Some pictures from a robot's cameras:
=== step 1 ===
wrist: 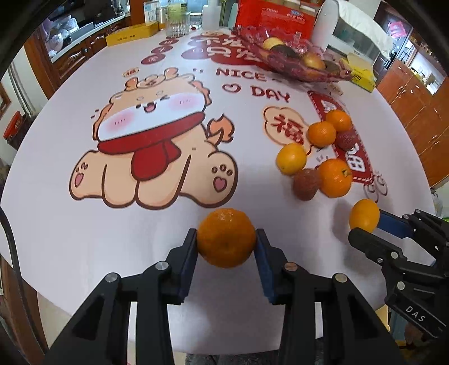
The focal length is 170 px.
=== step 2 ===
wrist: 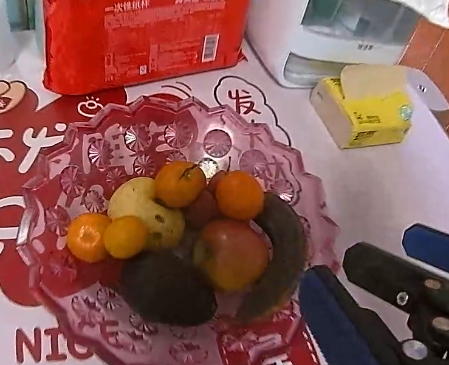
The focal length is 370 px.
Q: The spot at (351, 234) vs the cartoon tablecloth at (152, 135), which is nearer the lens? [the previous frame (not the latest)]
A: spot at (351, 234)
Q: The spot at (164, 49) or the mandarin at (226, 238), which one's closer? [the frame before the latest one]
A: mandarin at (226, 238)
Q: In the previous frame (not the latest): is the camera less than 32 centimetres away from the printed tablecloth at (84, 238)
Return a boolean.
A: true
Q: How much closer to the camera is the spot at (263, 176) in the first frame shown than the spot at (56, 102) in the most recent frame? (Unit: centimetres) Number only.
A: 24.8
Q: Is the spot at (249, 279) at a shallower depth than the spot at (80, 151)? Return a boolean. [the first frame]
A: true
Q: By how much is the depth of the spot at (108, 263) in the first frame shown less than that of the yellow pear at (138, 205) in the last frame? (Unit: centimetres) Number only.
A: 17.5
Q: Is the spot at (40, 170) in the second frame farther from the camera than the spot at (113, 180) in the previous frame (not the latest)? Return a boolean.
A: true
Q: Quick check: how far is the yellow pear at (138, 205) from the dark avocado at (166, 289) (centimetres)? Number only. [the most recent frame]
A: 7.5
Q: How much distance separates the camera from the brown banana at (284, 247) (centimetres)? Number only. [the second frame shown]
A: 31.8
